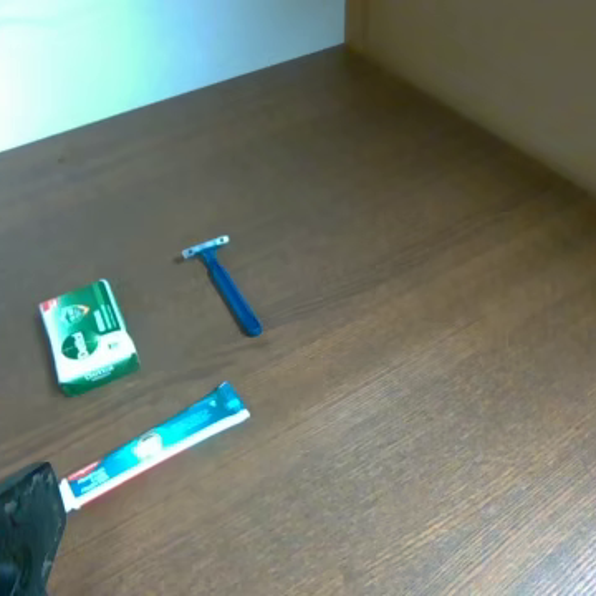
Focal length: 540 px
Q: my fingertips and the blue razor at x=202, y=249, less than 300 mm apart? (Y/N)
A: N
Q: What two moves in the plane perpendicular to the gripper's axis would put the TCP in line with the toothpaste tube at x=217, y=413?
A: left by 73 mm / down by 164 mm
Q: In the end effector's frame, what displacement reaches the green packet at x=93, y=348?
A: left by 170 mm / down by 131 mm / forward by 277 mm
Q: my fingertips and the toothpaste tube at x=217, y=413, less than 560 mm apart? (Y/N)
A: Y
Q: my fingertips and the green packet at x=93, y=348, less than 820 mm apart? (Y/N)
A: Y
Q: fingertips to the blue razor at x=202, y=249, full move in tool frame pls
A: left by 110 mm / down by 96 mm / forward by 399 mm
